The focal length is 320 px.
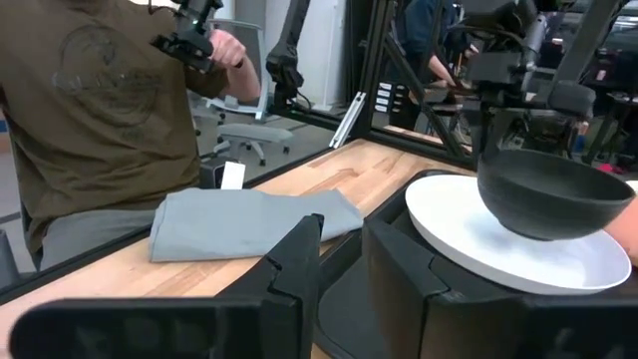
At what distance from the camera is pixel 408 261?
7.3cm

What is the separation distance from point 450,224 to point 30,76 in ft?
2.238

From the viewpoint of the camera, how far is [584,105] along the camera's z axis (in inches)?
13.35

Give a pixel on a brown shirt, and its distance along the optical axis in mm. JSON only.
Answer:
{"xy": [80, 99], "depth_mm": 555}

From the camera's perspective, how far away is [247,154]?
304.3cm

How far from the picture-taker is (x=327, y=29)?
3.753 meters

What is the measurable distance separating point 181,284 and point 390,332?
0.912 feet

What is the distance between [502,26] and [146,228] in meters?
0.473

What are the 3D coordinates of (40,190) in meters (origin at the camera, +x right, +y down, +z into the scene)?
(-0.529, 0.023, 0.618)

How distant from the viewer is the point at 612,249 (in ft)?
1.263

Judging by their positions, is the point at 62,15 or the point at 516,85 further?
the point at 62,15

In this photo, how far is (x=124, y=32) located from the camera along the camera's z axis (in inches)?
22.75

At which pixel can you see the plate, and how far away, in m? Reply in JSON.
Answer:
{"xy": [469, 229], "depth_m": 0.432}

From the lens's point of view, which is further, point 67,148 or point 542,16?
point 67,148

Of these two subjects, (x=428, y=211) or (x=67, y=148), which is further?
(x=67, y=148)

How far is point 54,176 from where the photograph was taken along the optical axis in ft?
1.948

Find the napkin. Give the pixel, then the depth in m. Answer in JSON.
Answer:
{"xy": [250, 221], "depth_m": 0.402}

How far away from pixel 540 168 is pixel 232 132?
10.331ft

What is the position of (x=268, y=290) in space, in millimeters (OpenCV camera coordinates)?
(-9, 21, 61)

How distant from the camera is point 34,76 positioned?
0.520 m
